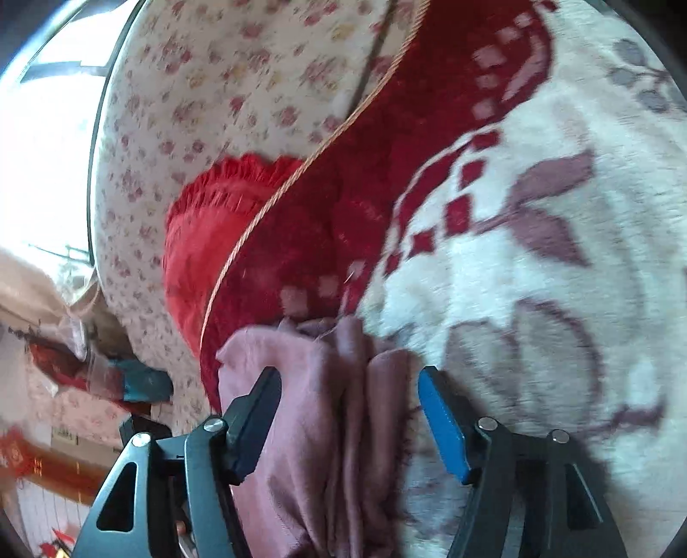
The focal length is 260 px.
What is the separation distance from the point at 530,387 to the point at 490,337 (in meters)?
0.029

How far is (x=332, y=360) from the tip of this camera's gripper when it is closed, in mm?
12

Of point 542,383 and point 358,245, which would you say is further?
point 358,245

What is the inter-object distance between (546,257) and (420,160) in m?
0.129

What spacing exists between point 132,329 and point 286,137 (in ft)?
2.720

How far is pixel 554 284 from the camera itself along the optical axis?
0.079 metres

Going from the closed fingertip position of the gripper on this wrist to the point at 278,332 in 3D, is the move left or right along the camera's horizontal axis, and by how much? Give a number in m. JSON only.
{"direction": "left", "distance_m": 0.046}

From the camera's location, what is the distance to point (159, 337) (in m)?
0.657

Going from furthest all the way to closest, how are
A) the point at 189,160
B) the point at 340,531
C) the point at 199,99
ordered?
the point at 189,160
the point at 199,99
the point at 340,531

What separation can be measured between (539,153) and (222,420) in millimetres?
191

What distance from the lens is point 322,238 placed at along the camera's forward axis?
213 mm

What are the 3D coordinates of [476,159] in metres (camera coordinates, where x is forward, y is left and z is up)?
(0.134, -0.082, 0.091)

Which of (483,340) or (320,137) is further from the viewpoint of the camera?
(320,137)

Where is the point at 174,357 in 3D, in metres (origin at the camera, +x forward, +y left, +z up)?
(0.665, 0.512, -0.160)

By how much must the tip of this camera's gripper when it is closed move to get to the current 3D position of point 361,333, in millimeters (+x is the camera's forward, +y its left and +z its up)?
(29, -8, 19)

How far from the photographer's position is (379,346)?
154 mm

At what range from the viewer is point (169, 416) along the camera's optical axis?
126.7 centimetres

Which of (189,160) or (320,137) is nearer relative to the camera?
(320,137)

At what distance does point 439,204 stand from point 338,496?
18.1cm

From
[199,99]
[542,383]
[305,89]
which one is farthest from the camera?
[199,99]

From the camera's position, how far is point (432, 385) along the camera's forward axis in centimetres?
9.9

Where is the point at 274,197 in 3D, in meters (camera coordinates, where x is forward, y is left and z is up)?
(0.228, 0.067, 0.100)

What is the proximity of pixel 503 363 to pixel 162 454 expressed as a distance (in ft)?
0.425

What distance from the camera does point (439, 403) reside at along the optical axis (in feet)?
0.294

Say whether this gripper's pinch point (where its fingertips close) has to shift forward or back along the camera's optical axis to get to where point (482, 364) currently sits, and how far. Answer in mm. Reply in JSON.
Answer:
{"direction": "back", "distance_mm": 30}

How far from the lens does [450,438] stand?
0.248 feet

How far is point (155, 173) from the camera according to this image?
12.73 inches
